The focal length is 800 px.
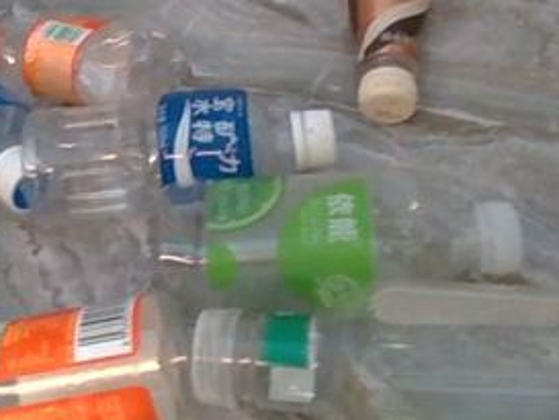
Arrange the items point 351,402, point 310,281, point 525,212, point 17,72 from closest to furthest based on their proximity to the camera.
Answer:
point 351,402, point 310,281, point 525,212, point 17,72

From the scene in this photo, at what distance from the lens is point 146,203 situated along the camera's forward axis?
16.09 inches

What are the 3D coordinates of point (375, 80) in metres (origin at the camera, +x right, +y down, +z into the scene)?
(0.053, -0.072, 0.447)

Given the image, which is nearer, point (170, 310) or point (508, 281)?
point (170, 310)

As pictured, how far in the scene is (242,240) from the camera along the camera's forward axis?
0.35 meters

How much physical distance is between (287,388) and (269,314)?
0.03 m

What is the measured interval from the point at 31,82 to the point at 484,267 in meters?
0.27

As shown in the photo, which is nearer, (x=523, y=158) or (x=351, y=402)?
(x=351, y=402)

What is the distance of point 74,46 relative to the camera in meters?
0.45

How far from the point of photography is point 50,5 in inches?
22.51

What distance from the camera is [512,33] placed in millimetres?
509

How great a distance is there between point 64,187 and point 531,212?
0.776 ft

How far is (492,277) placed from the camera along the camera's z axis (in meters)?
0.37

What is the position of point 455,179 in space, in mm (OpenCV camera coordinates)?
(93, -17, 440)

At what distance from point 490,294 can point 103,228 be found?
204 mm

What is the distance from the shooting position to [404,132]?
464 millimetres

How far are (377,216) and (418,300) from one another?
0.04 metres

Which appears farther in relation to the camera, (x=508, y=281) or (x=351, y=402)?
(x=508, y=281)

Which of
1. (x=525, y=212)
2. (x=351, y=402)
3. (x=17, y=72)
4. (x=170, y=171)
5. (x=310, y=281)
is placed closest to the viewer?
(x=351, y=402)

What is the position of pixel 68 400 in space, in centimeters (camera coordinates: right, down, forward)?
(-8.3, 7.4, 31.5)

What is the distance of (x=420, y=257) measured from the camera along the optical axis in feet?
1.16

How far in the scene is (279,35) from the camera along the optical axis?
527 mm

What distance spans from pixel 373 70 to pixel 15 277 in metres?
0.23
